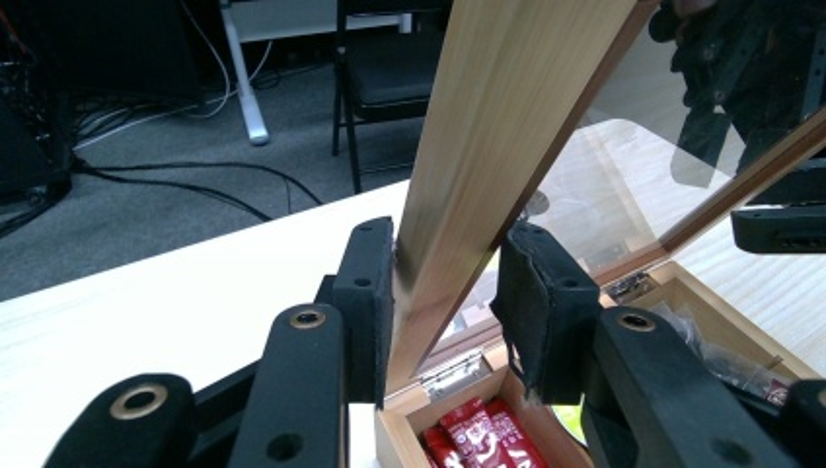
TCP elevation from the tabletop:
20.1 centimeters
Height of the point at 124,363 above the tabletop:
0.0 centimeters
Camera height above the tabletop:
28.5 centimeters
